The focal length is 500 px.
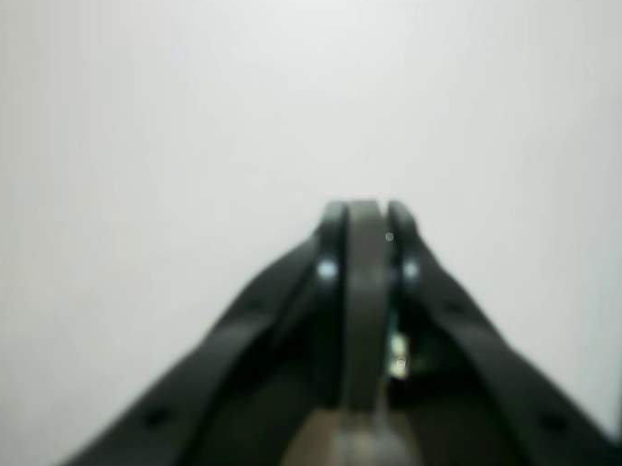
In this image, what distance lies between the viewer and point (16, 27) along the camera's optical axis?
0.386 feet

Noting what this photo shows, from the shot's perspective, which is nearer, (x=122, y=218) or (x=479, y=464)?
(x=479, y=464)

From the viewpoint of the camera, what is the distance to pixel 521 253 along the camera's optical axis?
0.122 m

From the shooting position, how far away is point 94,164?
0.121 meters

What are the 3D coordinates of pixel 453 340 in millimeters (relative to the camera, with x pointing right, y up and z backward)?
(23, -17, -76)

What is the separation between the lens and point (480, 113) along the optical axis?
118 millimetres

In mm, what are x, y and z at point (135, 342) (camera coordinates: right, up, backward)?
(-43, -28, -127)

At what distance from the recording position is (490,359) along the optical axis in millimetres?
71

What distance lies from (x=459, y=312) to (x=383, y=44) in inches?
2.61

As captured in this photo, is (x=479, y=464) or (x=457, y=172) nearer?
(x=479, y=464)

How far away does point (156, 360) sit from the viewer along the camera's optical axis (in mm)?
128

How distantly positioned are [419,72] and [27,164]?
9.3 centimetres

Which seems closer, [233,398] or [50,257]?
[233,398]

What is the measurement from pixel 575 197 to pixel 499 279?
28 millimetres

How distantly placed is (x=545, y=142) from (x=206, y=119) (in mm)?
81

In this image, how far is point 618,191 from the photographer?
0.120 metres

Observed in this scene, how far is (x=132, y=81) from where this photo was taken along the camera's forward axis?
0.388ft

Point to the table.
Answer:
(126, 65)
